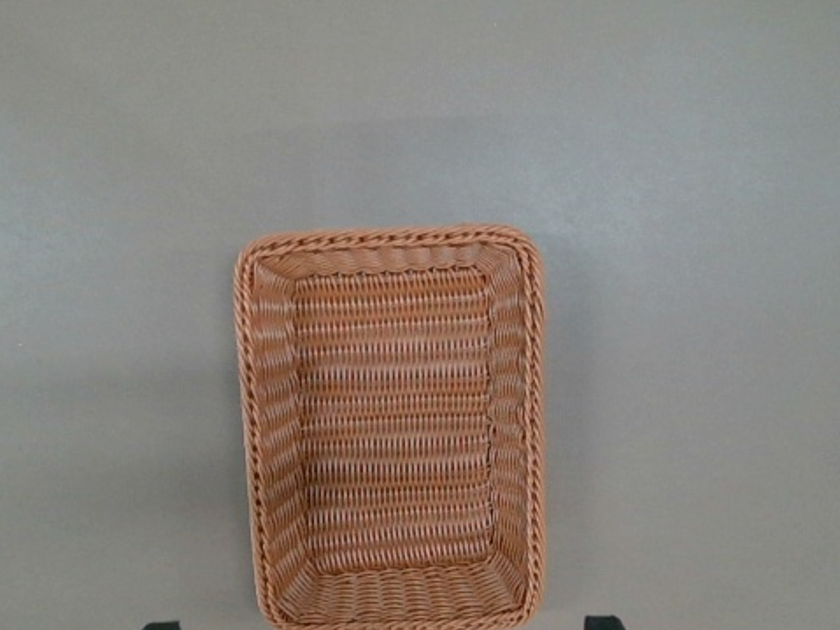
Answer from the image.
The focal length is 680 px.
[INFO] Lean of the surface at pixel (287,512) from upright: 24°
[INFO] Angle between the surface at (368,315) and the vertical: 89°
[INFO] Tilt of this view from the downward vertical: 3°
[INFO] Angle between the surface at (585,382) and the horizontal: 0°
